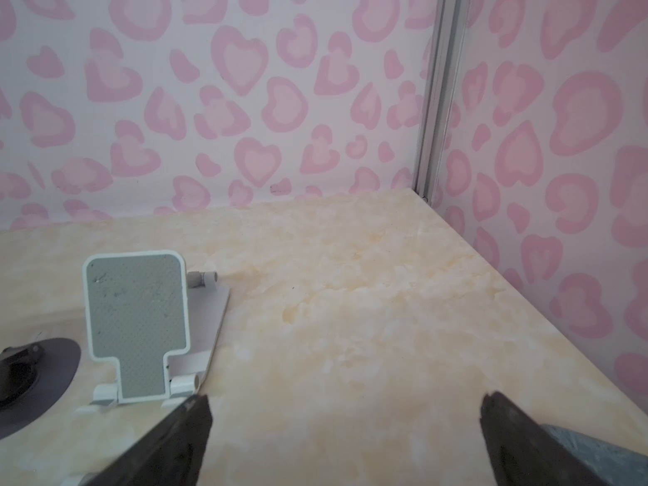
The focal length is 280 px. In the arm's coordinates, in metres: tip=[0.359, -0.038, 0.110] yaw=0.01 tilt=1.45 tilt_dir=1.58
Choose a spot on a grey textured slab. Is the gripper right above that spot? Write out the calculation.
Grey textured slab: at (594, 457)
Where the gripper would land: below the image
Error right in the image ≈ 0.133 m
Error up in the image ≈ 0.013 m
Image right, in the arm's axes = (cos(yaw), sin(yaw)) = (cos(0.01), sin(0.01)) = (1.000, 0.010)
Image up, in the arm's axes = (-sin(yaw), cos(yaw)) = (-0.010, 1.000)
Move = error right * image right + error up * image up = 0.133 * (1.000, 0.010) + 0.013 * (-0.010, 1.000) = (0.133, 0.014) m
Target = tip + move = (0.359, -0.038) + (0.133, 0.014) = (0.492, -0.024) m
Distance to move = sqrt(0.133^2 + 0.014^2) = 0.134 m
Lined up (within 0.02 m)? 0.134 >= 0.02, so no
